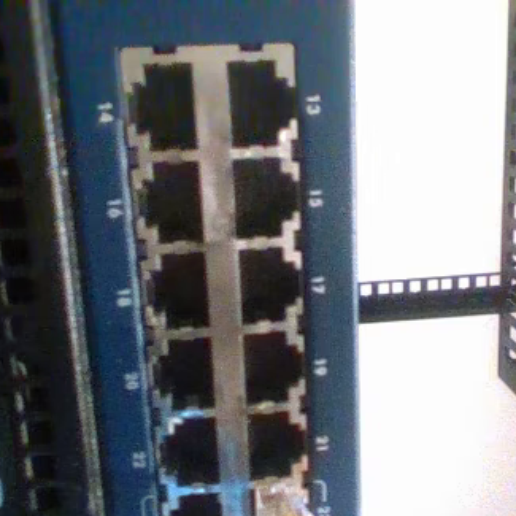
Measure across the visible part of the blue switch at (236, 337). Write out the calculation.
True span: about 4.4 cm
Edge pixels: (89, 349), (358, 328)
Span in pixels = sqrt((358 - 89)^2 + (349 - 328)^2) = 270 px
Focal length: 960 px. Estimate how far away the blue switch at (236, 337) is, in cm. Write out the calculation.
Depth = focal length * true span / span in pixels = 960 * 4.4 / 270 = 15.6 cm
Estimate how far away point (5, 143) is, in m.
0.134
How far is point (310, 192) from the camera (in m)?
0.152
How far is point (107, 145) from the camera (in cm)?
14.5
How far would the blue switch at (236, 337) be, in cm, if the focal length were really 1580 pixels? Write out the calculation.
Depth = focal length * true span / span in pixels = 1580 * 4.4 / 270 = 25.7 cm
